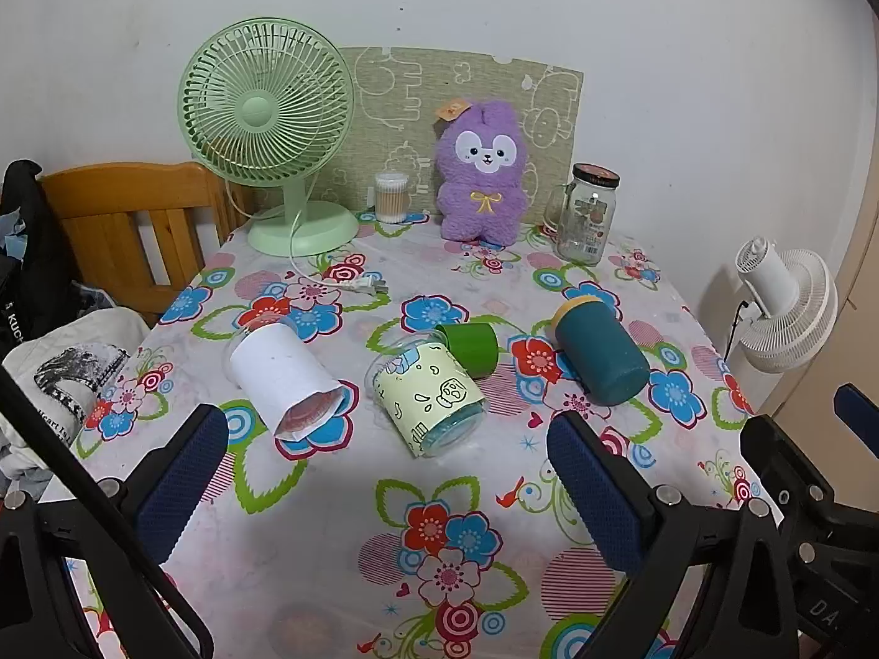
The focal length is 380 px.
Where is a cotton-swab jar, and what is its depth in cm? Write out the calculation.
Location: (391, 198)
Edge pixels: (391, 172), (391, 224)
Apparent size = 224 - 172 = 52 px
Actual size ≈ 8.6 cm
Distance = focal length * actual size / apparent size = 380 * 8.6 / 52 = 62.8 cm
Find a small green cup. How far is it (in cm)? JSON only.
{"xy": [469, 347], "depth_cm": 31.9}
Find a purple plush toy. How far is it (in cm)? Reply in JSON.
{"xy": [485, 176], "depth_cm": 51.8}
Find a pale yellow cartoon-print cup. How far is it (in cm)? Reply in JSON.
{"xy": [429, 400], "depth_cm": 25.2}
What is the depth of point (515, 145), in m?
0.518
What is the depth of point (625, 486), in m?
0.068
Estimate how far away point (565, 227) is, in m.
0.515
